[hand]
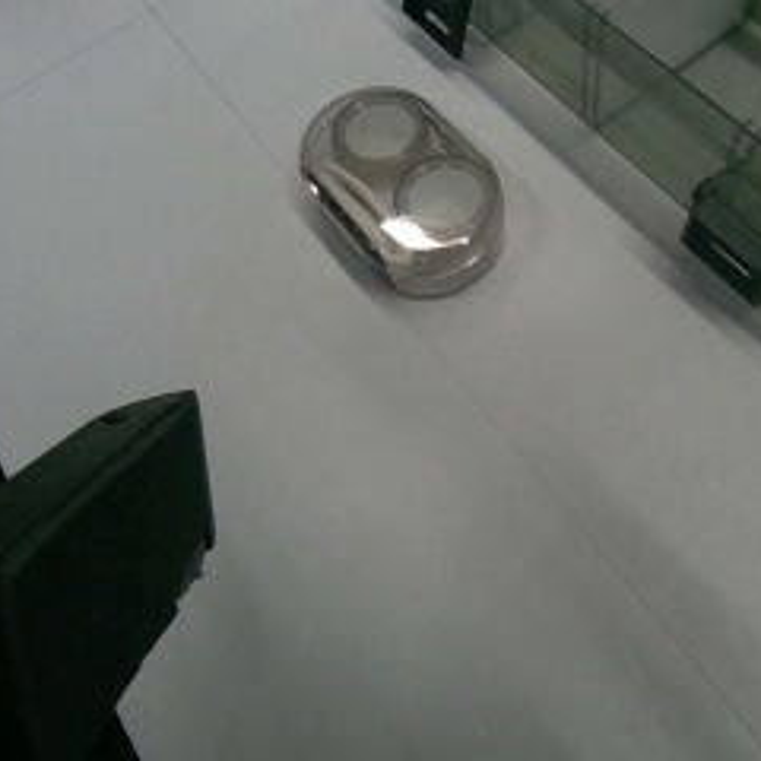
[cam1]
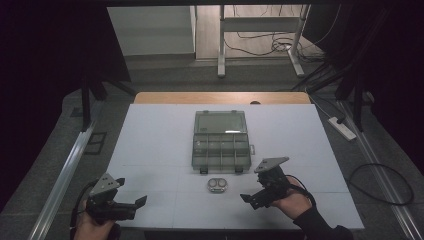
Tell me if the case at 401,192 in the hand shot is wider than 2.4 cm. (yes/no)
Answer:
Yes
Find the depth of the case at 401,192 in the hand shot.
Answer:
Approximately 17.9 cm
